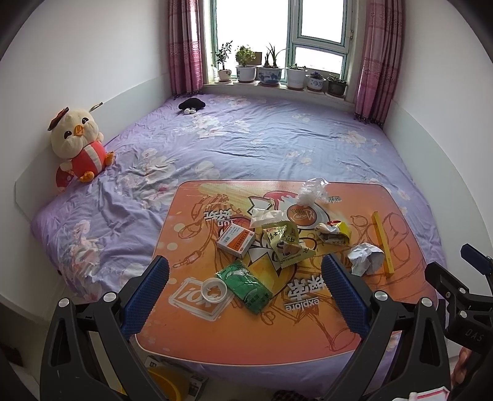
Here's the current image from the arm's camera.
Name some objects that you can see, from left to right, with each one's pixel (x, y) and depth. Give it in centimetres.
- potted plant: [222, 54], 141.2 cm
- white orange box: [236, 240], 31.2 cm
- potted plant: [246, 73], 148.9 cm
- green snack bag: [255, 295], 24.9 cm
- crumpled white paper: [259, 217], 35.3 cm
- potted plant: [269, 75], 141.4 cm
- gold snack wrapper: [283, 237], 28.8 cm
- potted plant: [296, 75], 137.3 cm
- clear plastic bag: [312, 190], 37.0 cm
- potted plant: [316, 80], 135.9 cm
- potted plant: [336, 87], 133.9 cm
- gold snack wrapper: [336, 232], 30.1 cm
- crumpled white paper: [368, 258], 24.8 cm
- yellow ruler: [389, 269], 25.3 cm

